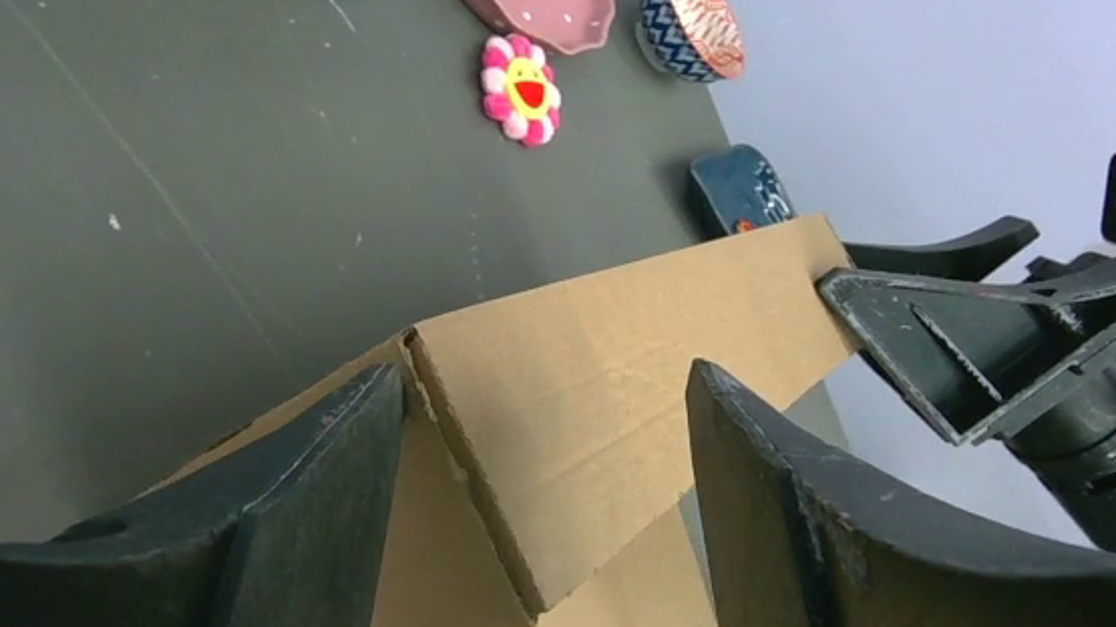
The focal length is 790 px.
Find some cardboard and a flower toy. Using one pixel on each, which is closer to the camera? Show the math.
Cardboard: pixel (547, 421), depth: about 16.8 cm
Flower toy: pixel (519, 93), depth: about 49.0 cm
Compare the depths: 16.8 < 49.0
Closer to the camera: cardboard
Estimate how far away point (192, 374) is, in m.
0.300
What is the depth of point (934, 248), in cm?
37.0
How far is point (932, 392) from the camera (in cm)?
31.1
